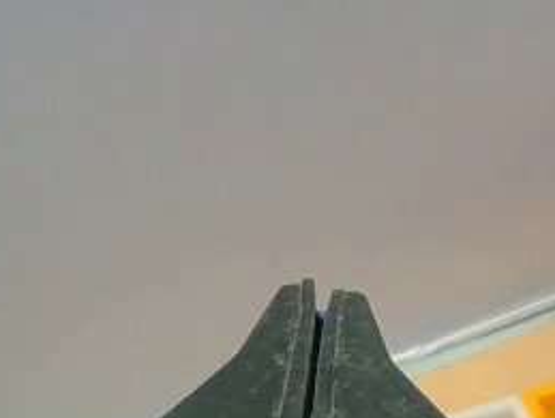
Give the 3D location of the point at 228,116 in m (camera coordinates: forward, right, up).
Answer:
(0.644, -0.036, 0.070)

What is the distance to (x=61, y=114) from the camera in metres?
0.602

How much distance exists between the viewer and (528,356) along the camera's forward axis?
81.2 cm

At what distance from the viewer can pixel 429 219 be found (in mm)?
766

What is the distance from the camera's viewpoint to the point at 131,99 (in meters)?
0.612

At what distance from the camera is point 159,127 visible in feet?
2.071

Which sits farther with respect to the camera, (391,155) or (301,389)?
(391,155)

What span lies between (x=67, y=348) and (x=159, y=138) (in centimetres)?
21.0

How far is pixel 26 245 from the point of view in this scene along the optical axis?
0.654 m

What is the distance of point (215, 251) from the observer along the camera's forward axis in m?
0.713

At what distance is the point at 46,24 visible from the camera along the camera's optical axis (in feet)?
1.844

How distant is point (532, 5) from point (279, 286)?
1.064ft

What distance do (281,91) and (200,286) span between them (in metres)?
0.190

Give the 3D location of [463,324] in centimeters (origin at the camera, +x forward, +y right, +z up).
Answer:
(86.2, 19.5, -12.1)

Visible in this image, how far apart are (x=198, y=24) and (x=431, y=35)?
188mm

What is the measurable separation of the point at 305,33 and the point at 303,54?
1.7cm

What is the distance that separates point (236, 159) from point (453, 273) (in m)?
0.272

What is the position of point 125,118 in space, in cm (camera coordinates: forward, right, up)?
(61.8, -10.8, 6.5)

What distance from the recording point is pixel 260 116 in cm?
65.3
